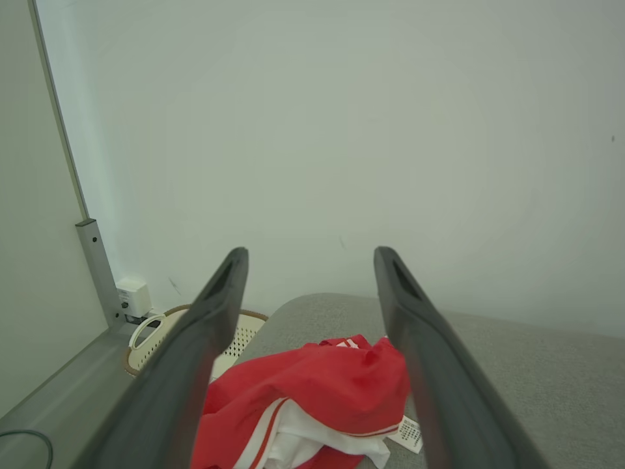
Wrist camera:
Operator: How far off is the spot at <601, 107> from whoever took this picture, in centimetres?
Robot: 40.6 cm
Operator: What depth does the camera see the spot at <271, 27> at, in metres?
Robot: 0.497 m
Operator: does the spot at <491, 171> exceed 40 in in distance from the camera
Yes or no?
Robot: no
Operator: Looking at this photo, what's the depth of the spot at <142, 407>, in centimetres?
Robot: 5.7 cm
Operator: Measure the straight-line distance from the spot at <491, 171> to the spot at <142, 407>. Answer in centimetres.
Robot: 52.3 cm
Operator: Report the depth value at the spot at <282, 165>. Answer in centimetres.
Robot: 56.6 cm
